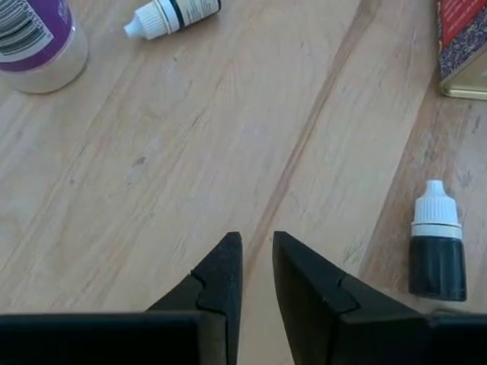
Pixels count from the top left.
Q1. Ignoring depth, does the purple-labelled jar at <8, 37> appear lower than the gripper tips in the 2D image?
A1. No.

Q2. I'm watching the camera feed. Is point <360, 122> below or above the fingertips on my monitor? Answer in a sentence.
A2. Point <360, 122> appears above the fingertips in the camera image.

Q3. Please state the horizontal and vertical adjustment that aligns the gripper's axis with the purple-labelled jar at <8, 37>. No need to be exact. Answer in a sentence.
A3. 9 centimeters to the left and 7 centimeters up should do it.

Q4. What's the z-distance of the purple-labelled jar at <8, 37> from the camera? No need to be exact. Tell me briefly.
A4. Somewhere near 12 centimeters.

